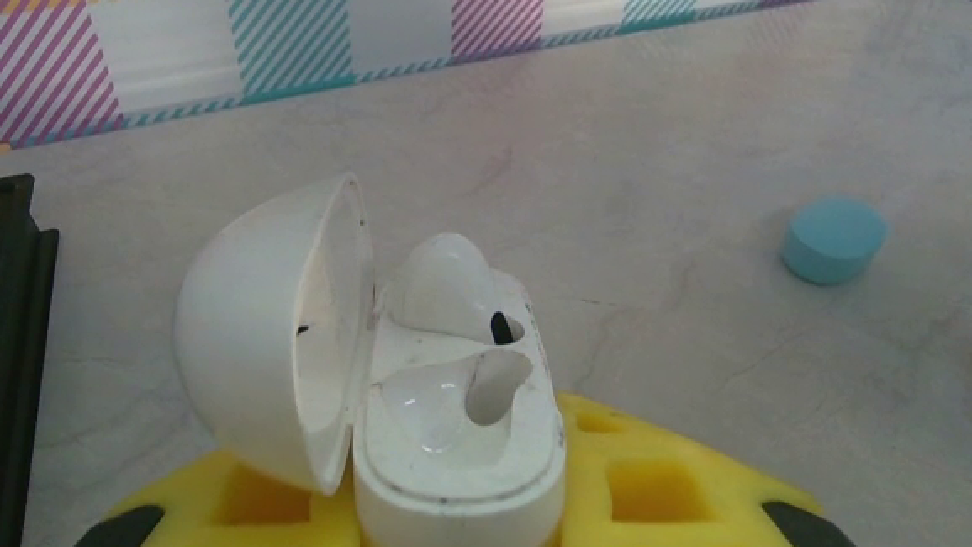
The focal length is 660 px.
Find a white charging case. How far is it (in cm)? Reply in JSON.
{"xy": [427, 374], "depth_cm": 6.9}
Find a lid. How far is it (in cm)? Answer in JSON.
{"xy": [274, 307], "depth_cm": 5.7}
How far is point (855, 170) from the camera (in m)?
0.439
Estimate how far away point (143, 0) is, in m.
0.445
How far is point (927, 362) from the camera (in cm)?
31.7
